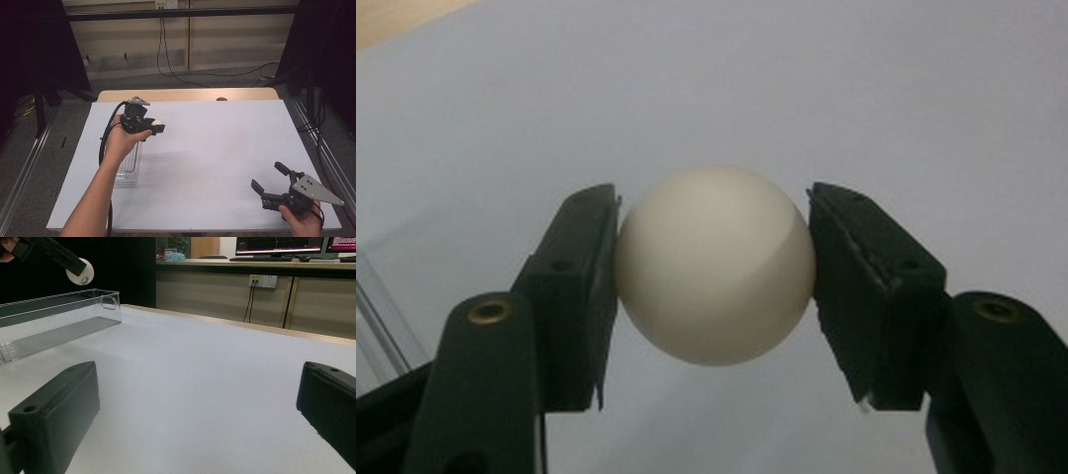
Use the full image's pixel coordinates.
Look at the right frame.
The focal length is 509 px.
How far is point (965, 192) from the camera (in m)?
0.291
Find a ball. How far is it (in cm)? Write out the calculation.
Location: (717, 265)
Endpoints: (715, 167), (715, 365)
Size in the image = 365 - 167 = 198 px
Real size ≈ 3.4 cm
Distance from the camera = focal length · real size / size in the image = 509 · 3.4 / 198 = 8.7 cm
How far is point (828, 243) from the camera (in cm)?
8.7
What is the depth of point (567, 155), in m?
0.269
